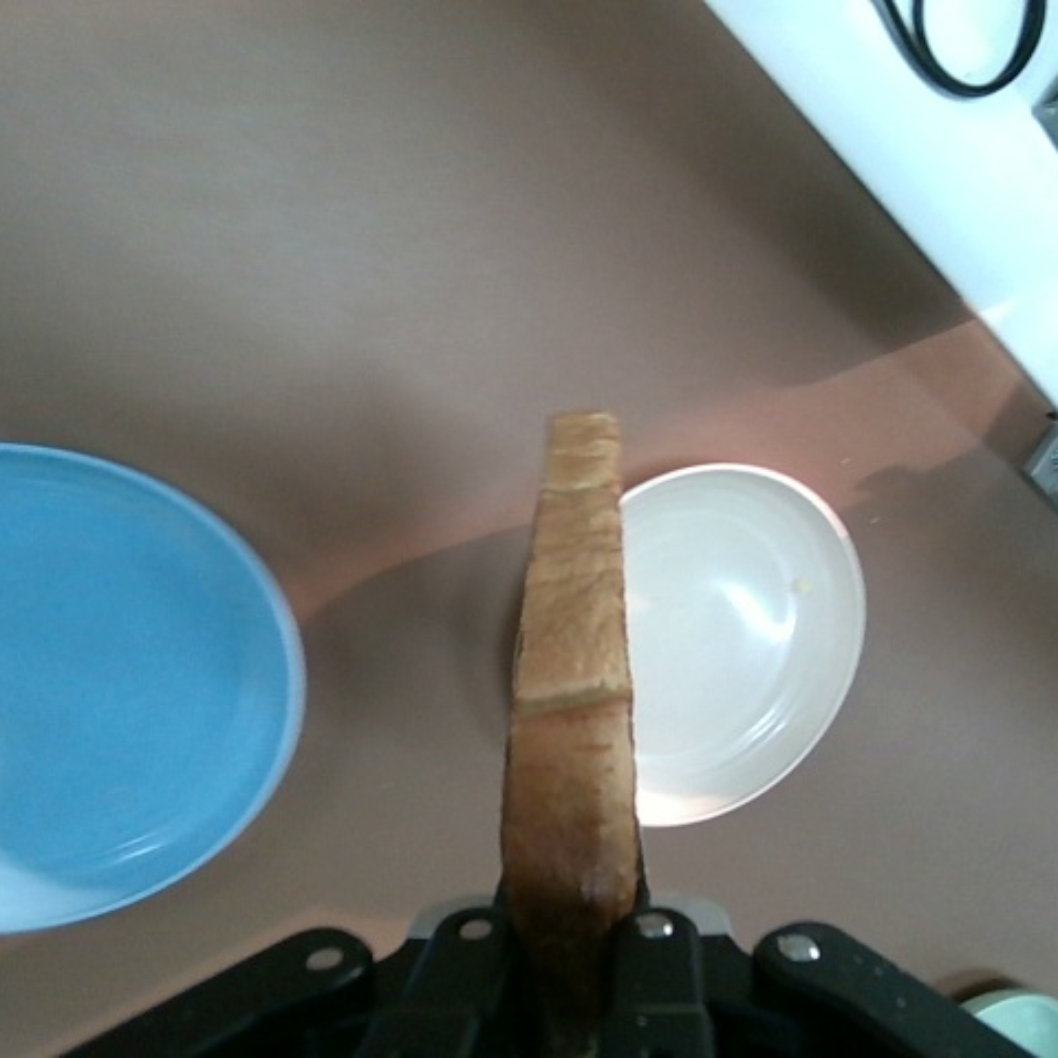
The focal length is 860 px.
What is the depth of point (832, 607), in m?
0.490
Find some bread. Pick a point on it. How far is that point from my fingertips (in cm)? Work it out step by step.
Where the fingertips would meet: pixel (579, 861), depth ≈ 16.4 cm
Bread: pixel (569, 836), depth ≈ 12.5 cm
Ahead = object depth − fingertip depth = 12.5 − 16.4 = -3.9 cm
Right of the fingertips ≈ 0.1 cm
Down from the fingertips ≈ -1.9 cm
Straight-line distance = √(ahead² + right² + down²) = √((-3.9)² + 0.1² + (-1.9)²) = 4.3 cm
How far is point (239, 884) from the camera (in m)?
0.406
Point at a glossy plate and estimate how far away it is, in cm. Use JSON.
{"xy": [113, 655], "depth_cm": 35.2}
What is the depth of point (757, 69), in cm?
40.1
